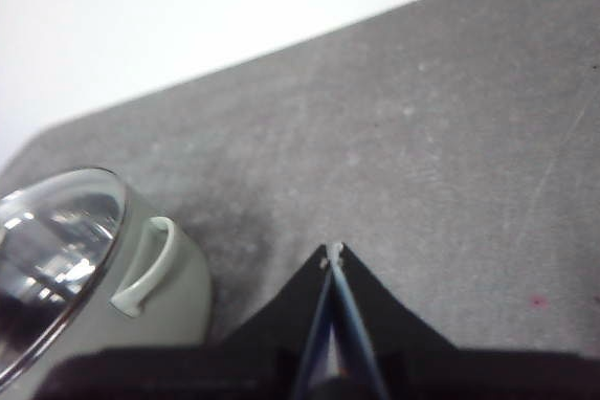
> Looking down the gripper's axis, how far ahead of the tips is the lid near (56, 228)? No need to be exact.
Approximately 29 cm
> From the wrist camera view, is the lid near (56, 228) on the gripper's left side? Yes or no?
Yes
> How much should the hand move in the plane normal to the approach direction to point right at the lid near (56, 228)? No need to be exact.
Left 26 cm / down 15 cm
